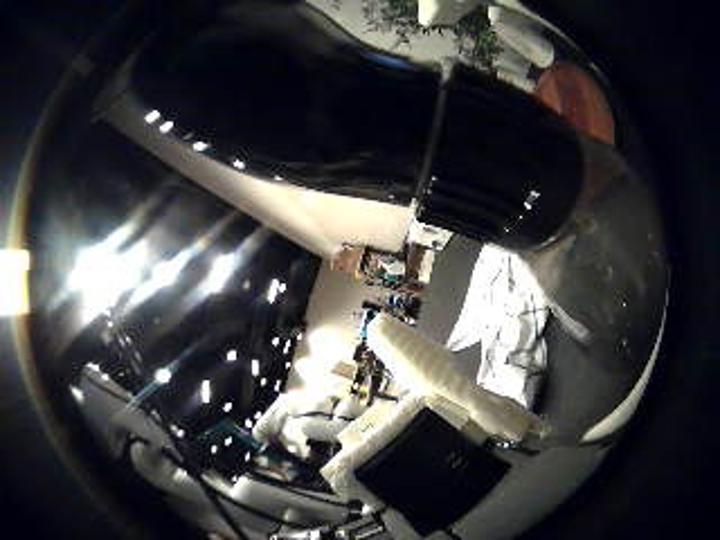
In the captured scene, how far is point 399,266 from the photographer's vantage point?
163.3 cm

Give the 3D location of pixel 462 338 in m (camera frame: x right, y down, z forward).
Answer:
(0.263, 0.180, 0.374)

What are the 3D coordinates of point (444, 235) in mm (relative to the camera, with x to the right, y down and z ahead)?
(390, -151, 723)

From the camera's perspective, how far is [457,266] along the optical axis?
22.61 inches

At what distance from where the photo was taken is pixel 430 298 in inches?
31.31

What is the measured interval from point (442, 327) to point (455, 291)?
13.7 cm

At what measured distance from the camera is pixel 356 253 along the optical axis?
265.9 cm

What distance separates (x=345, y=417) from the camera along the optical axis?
434 millimetres

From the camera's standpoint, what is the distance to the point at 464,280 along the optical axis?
1.602 feet

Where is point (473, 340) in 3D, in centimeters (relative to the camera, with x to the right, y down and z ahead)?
(26.2, 16.7, 32.5)

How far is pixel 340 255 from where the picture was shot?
273.6 centimetres

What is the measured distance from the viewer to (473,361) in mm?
303

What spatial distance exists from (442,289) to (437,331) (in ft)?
0.617

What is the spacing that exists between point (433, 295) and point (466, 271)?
0.312m

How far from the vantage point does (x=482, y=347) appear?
0.270 m
